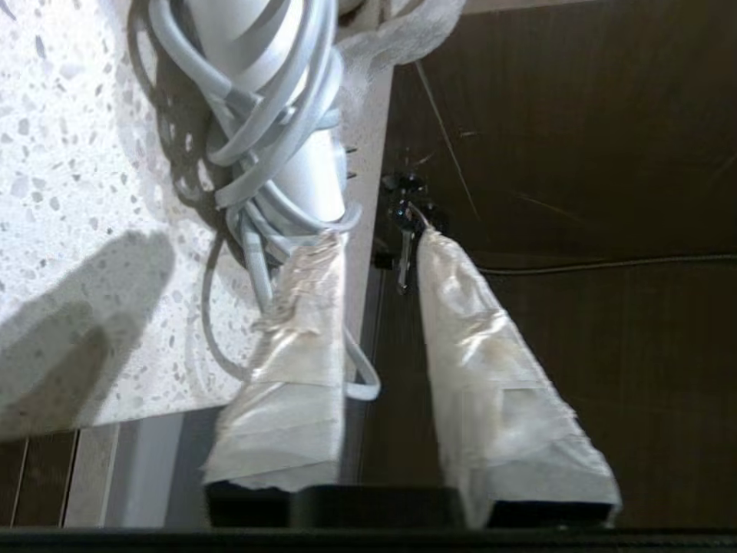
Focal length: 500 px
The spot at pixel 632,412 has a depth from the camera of 982 millimetres.
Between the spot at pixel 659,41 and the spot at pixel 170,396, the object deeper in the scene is the spot at pixel 659,41.
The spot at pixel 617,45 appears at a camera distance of 369 millimetres.
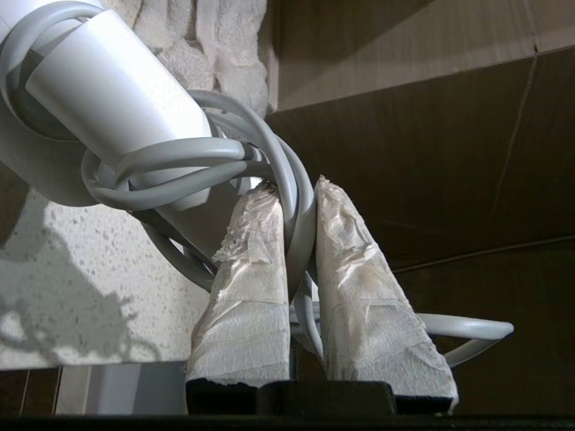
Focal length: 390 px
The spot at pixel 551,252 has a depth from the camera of 997 millimetres.
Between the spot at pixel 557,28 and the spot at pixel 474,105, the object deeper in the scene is the spot at pixel 474,105.
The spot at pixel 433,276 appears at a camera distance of 1068 millimetres.
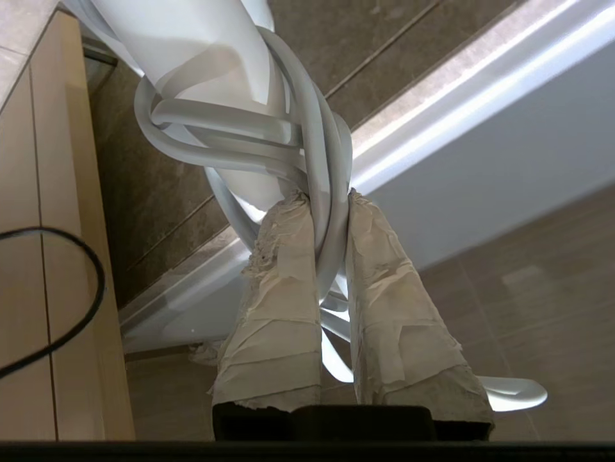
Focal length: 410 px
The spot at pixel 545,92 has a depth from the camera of 445 millimetres.
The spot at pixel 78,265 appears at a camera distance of 600 millimetres.
